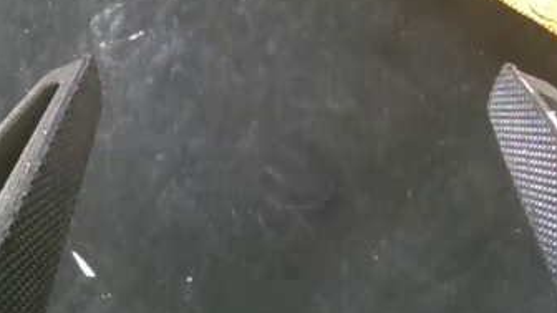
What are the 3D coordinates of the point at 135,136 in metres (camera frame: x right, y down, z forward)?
(-0.091, -0.013, 0.338)

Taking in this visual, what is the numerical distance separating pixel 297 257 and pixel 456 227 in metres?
0.083

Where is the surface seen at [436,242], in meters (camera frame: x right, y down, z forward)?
(0.077, 0.042, 0.272)

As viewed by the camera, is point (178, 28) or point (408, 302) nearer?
point (408, 302)

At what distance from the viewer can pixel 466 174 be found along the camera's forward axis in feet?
0.890

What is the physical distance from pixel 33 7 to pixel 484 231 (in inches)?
13.12

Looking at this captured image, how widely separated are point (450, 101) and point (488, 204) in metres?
0.054

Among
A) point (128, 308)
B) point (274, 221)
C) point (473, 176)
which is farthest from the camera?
point (128, 308)

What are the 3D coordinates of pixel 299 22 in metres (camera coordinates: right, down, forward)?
(0.012, -0.079, 0.311)

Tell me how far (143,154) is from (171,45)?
0.072 metres

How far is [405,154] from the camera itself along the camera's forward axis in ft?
0.927

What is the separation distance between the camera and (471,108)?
0.900ft

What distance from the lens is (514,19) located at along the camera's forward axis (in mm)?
272

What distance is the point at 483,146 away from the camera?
270 millimetres

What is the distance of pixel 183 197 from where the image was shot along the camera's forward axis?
0.321 m

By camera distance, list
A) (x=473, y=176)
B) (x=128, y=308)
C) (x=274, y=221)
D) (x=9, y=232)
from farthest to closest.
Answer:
(x=128, y=308) → (x=274, y=221) → (x=473, y=176) → (x=9, y=232)

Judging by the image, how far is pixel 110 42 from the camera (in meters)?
0.353

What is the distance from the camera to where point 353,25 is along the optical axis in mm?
300

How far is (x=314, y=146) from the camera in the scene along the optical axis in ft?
0.981

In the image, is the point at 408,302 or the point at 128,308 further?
the point at 128,308

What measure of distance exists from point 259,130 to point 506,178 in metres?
0.131

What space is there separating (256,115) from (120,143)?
0.306 feet
